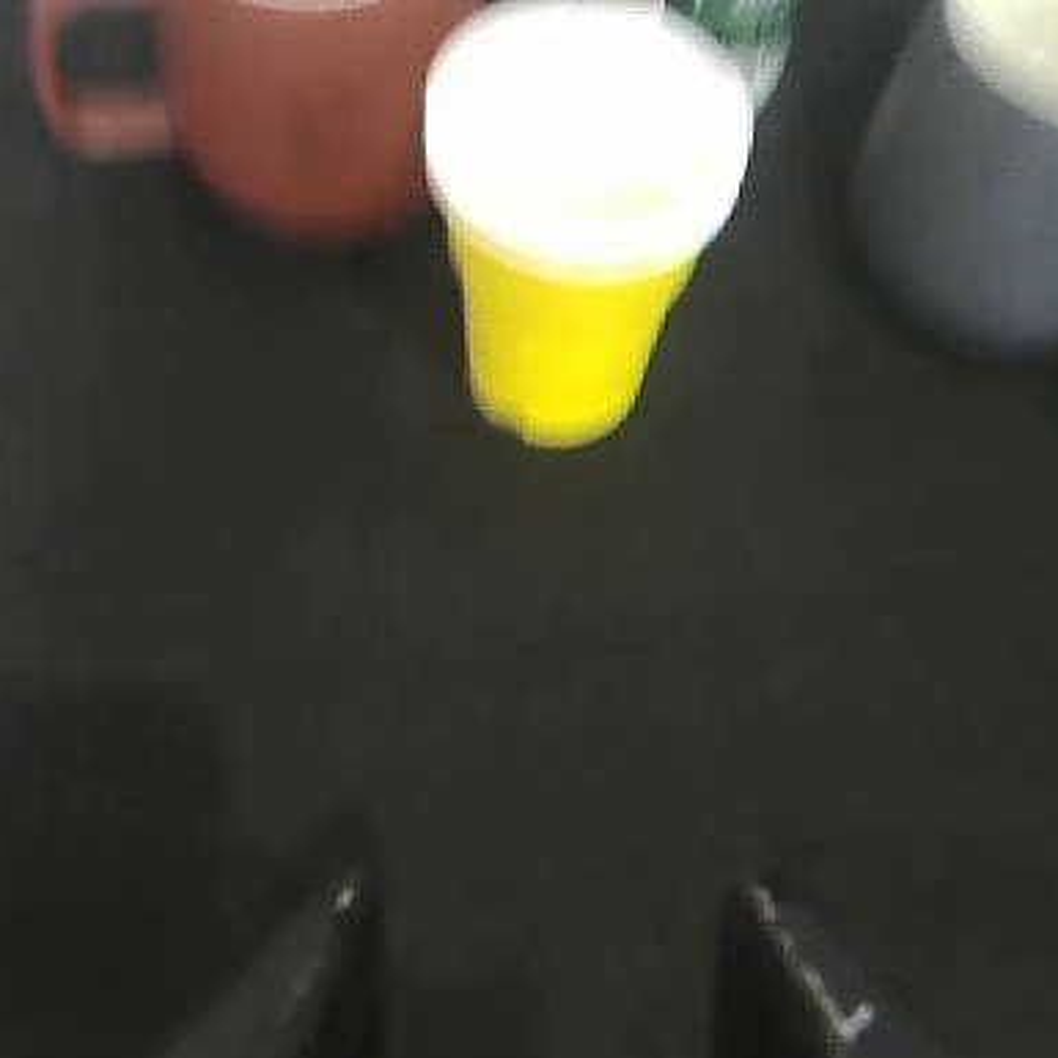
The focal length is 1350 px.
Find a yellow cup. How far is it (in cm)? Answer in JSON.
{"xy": [572, 232], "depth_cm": 29.3}
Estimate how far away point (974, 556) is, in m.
0.351
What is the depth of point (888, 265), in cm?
36.9
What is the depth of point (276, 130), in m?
0.345
